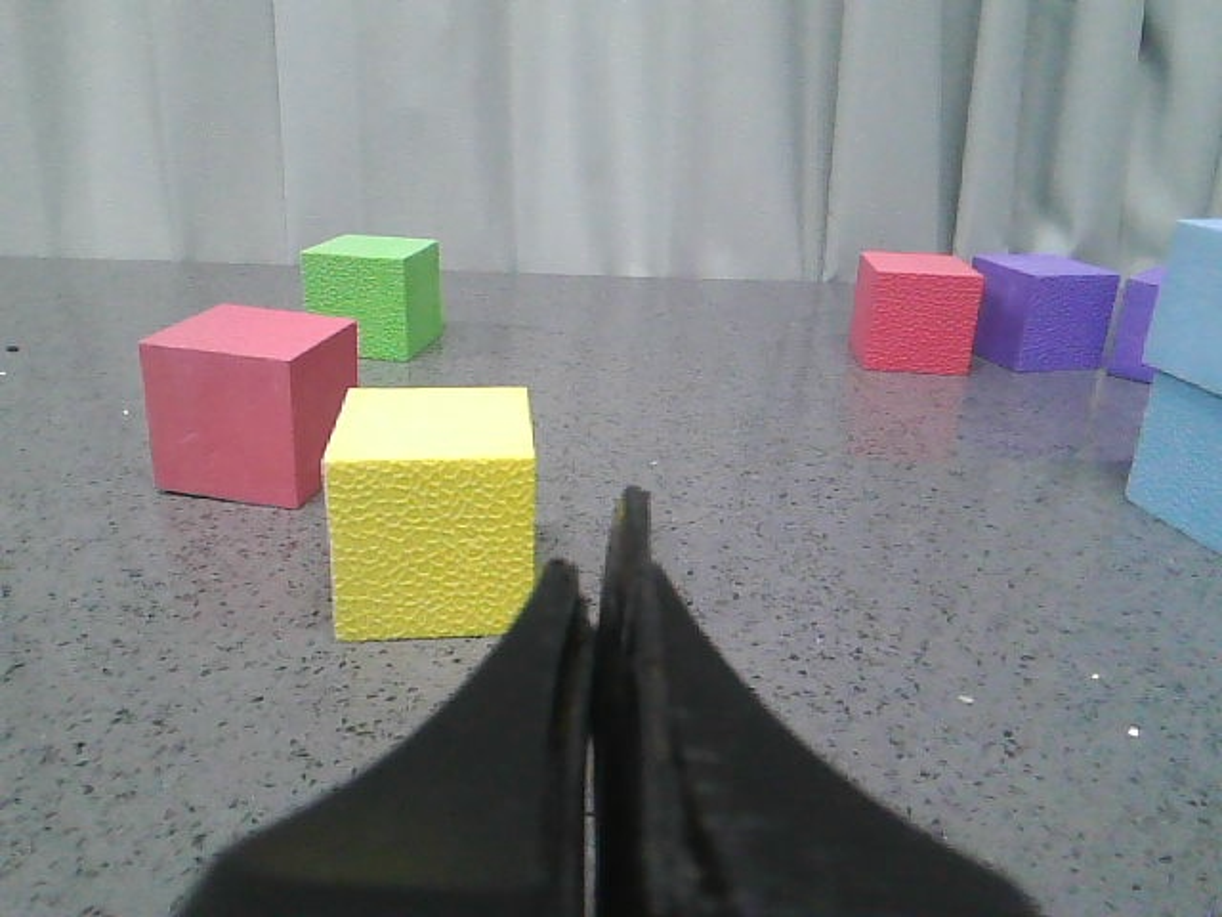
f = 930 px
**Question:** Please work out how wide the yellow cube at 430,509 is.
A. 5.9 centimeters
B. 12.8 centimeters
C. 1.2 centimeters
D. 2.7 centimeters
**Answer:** A.

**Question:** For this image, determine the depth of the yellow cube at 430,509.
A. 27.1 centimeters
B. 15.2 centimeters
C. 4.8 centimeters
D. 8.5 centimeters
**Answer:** A.

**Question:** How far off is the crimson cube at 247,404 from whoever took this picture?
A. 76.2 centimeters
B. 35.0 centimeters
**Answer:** B.

